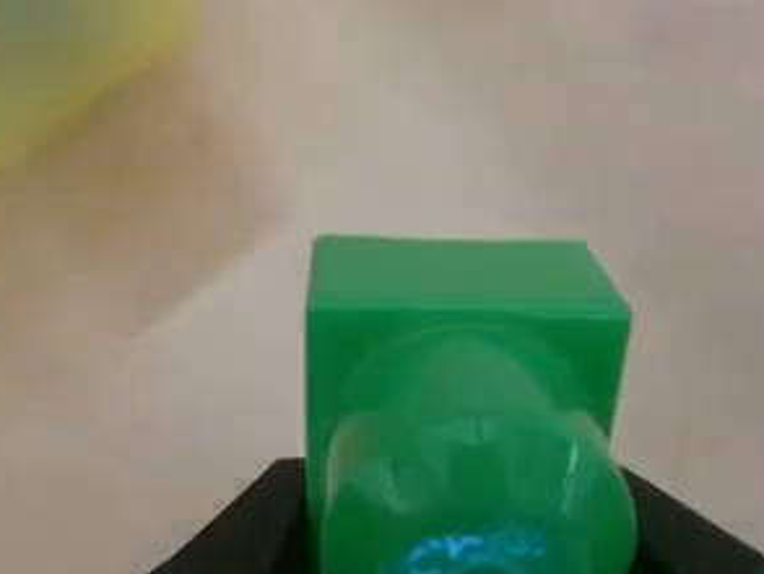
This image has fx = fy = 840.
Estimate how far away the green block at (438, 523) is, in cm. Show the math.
Real span ≈ 2.7 cm
Edges: (314, 523), (639, 525)
Span in the image = √((639 - 314)² + (525 - 523)²) = 325 px
Depth = focal length × real span / span in the image = 840 × 2.7 / 325 = 7.0 cm
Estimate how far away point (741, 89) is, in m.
0.205
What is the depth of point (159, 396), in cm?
19.3
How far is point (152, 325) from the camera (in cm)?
19.7
